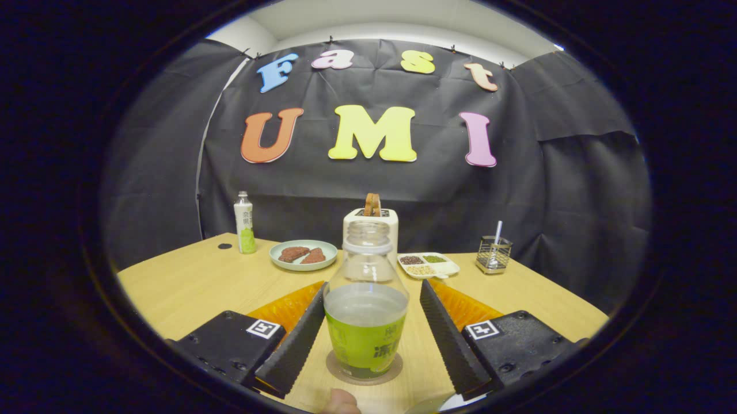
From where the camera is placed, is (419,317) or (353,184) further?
(353,184)

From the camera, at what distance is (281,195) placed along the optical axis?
0.67 meters

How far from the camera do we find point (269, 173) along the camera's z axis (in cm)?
66.6

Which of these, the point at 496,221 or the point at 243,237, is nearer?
the point at 243,237

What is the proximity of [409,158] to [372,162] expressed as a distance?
0.14m

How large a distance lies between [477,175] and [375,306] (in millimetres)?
750

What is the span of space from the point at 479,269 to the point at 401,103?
2.601ft

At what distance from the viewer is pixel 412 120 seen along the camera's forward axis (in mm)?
674

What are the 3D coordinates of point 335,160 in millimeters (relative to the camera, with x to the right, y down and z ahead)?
(-145, -222, 675)

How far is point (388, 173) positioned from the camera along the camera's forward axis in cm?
67.6

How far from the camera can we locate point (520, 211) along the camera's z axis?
671 mm

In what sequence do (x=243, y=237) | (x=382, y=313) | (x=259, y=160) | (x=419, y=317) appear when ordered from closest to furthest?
(x=382, y=313) → (x=419, y=317) → (x=243, y=237) → (x=259, y=160)

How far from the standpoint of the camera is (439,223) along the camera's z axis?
68.4 centimetres

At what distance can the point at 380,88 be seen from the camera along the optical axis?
2.197 feet

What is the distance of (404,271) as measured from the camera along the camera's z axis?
0.49 metres

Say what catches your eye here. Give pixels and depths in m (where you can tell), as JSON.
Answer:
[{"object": "bottle", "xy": [366, 310], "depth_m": 0.100}, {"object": "bench", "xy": [190, 288]}, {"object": "small wire holder", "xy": [494, 254]}, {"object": "white toaster", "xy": [392, 222]}, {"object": "round brown coaster", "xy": [335, 368]}, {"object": "pale green plate", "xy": [303, 254], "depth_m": 0.526}]

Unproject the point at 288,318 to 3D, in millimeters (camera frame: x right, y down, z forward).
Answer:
(-52, 76, 85)

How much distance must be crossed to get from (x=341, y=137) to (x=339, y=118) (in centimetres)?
10.7
